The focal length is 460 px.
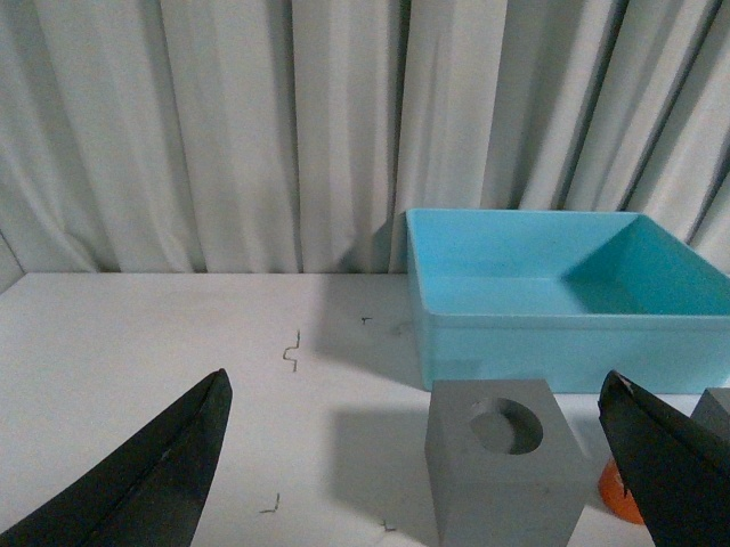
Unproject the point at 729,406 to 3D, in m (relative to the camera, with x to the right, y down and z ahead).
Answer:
(0.260, 0.090, 0.321)

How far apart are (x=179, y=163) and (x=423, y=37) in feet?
1.050

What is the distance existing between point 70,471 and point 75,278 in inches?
13.28

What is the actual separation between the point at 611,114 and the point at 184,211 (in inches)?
21.25

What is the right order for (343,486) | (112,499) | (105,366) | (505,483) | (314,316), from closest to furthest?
(112,499)
(505,483)
(343,486)
(105,366)
(314,316)

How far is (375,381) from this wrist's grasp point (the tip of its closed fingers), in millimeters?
375

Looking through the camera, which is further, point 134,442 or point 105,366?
point 105,366

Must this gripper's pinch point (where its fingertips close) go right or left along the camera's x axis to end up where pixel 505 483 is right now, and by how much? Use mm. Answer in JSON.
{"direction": "right", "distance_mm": 78}

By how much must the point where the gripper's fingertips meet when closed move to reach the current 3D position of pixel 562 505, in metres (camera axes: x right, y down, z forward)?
(0.119, 0.124, 0.189)

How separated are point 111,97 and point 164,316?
0.833 ft

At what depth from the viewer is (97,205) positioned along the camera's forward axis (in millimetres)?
565

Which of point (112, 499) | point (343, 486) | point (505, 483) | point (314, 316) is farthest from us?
point (314, 316)

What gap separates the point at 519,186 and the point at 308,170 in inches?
10.82

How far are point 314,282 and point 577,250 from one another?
363 millimetres

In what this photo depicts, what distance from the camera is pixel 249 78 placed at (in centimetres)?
49.1

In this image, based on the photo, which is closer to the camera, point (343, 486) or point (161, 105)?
point (343, 486)

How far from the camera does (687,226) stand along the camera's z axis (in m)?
0.623

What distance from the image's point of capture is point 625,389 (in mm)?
92

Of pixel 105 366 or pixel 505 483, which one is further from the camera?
pixel 105 366

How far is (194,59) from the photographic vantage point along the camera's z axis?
1.560 feet

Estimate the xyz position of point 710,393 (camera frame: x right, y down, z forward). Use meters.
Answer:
(0.266, 0.087, 0.347)

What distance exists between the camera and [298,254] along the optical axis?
634mm

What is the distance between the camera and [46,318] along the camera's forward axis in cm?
54.9

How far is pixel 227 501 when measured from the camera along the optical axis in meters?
0.353

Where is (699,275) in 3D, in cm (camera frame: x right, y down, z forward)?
(36.0, -0.5, 48.4)

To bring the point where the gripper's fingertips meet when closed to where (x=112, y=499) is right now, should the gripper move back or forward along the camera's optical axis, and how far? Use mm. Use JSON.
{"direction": "back", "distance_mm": 38}

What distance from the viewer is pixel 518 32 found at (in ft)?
1.593
